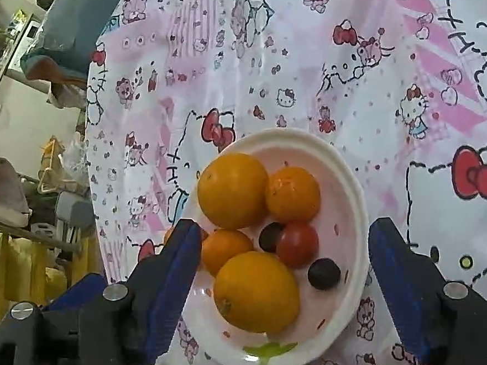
If I'm looking through this camera, how far away is the red cherry tomato at pixel (298,241), in millimeters? Leave out the unit.
231
What's the grasp width for the red cherry tomato at pixel (298,241), in millimeters? Leave out the unit.
30
